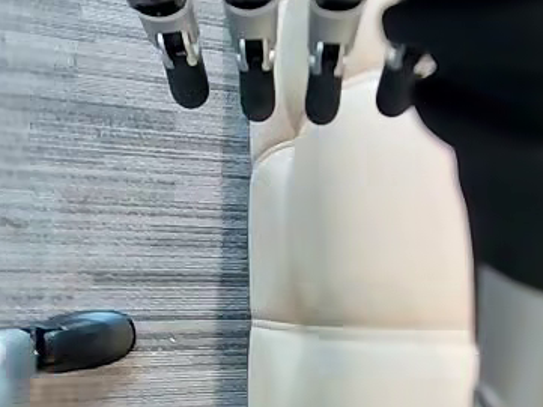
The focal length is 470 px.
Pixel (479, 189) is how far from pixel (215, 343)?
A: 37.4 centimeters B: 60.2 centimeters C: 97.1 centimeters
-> B
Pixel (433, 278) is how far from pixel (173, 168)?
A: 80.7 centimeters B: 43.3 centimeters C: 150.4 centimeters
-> B
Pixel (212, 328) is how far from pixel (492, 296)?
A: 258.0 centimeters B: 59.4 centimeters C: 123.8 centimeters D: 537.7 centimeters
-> B
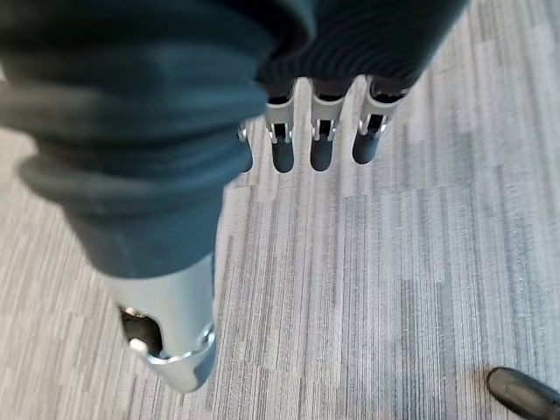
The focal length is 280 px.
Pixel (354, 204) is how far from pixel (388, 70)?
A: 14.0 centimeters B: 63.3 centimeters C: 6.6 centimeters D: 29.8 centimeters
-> B
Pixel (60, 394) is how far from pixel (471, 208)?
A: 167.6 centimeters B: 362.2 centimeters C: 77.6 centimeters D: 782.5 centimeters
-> A
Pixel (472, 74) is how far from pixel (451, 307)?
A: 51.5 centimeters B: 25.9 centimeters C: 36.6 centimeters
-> A
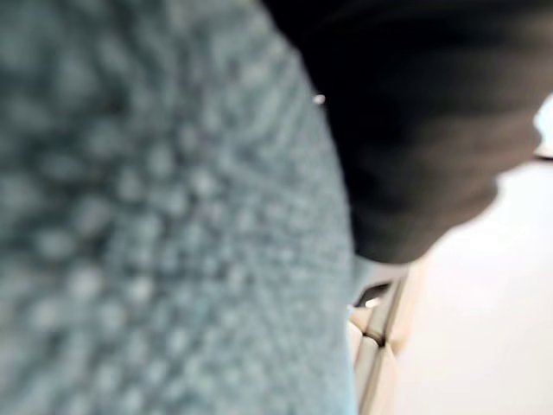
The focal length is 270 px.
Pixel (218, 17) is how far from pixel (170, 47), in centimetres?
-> 0.9 centimeters
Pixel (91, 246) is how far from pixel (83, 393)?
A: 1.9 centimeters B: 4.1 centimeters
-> A
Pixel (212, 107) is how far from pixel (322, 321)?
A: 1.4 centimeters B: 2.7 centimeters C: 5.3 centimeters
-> C
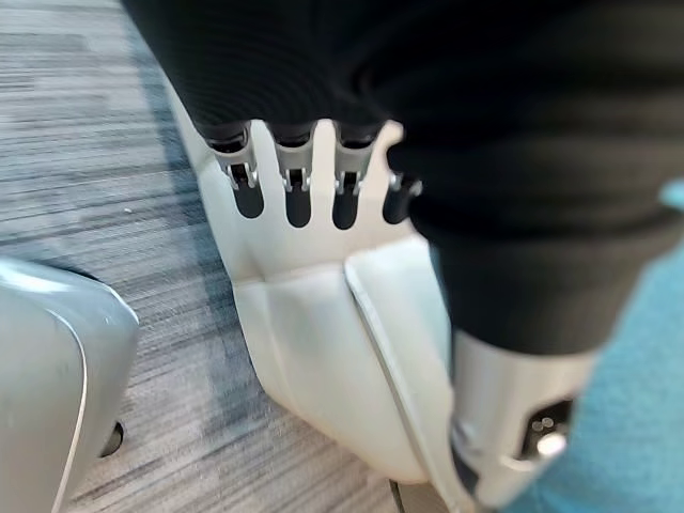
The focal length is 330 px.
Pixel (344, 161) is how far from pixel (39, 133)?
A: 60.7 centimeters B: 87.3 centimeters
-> A
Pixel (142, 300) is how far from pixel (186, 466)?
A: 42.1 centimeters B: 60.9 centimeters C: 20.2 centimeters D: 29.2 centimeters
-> D
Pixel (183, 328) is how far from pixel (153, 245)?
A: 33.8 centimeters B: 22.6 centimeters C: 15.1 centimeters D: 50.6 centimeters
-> C
